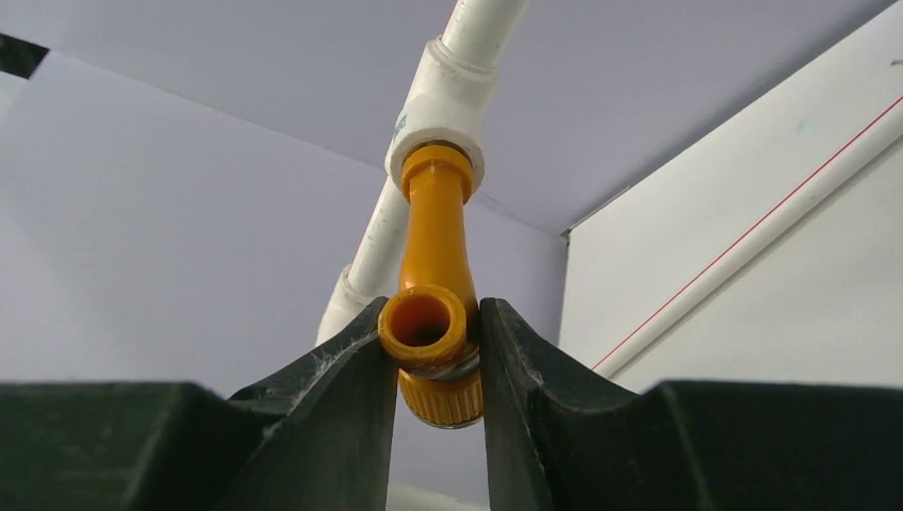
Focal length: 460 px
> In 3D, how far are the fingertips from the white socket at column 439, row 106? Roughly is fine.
8cm
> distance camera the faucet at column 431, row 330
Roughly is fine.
12cm
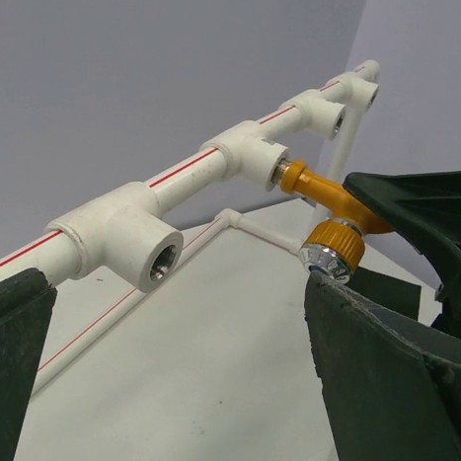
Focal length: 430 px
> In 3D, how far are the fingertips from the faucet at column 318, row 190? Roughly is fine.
20cm
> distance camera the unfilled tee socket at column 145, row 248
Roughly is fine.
22cm
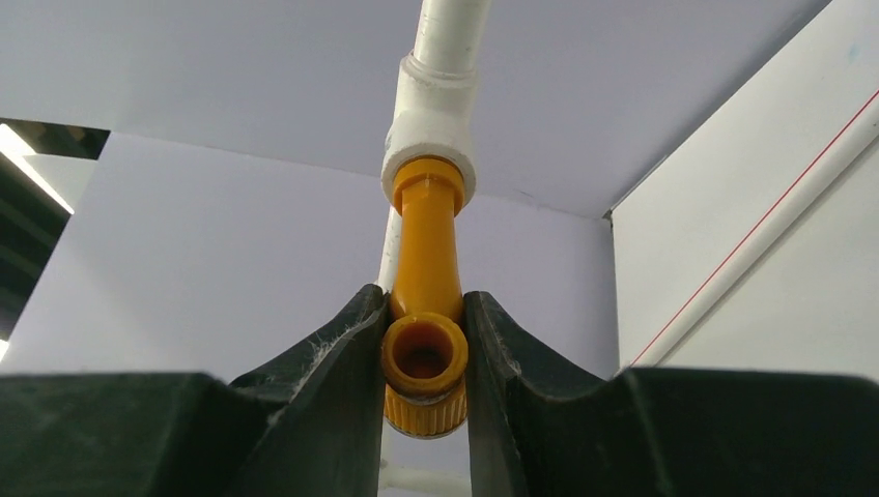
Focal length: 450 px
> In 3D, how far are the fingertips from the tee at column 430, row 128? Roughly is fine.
7cm
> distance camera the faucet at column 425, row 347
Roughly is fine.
11cm
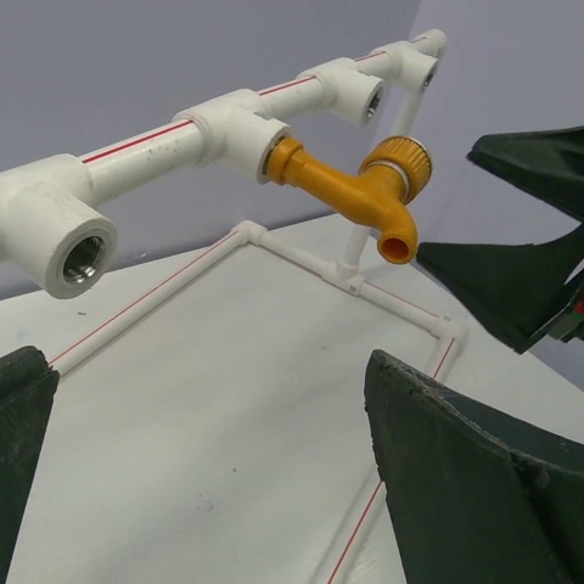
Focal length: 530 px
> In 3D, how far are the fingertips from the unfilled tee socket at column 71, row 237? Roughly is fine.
8cm
